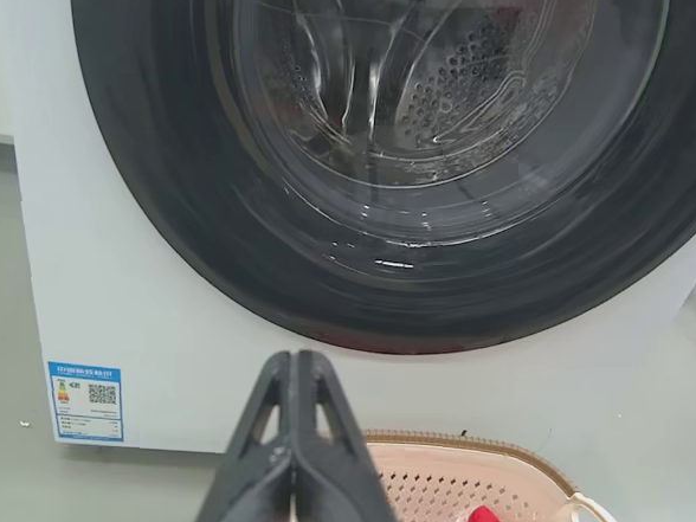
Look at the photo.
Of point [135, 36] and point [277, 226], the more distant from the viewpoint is point [277, 226].
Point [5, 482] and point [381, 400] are 42 cm apart.
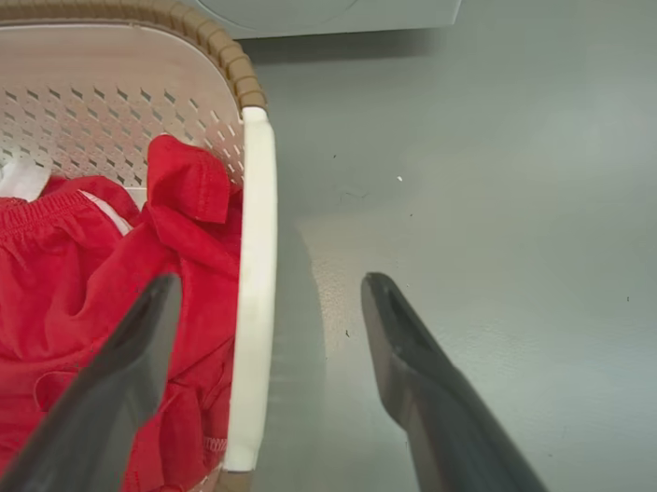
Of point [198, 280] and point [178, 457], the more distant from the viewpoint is point [198, 280].
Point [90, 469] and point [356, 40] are 34 cm apart.
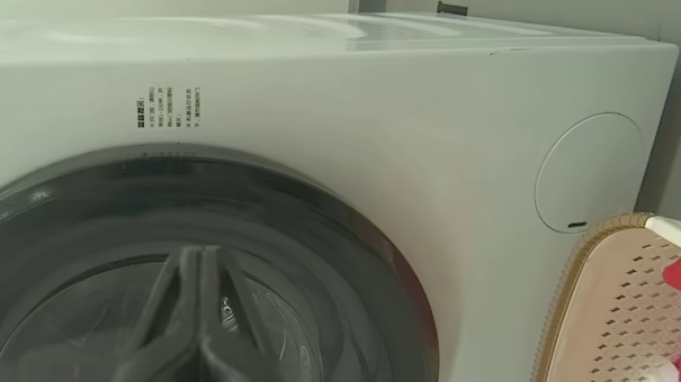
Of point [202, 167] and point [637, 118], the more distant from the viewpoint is point [637, 118].
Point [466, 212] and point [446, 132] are 8 cm apart.
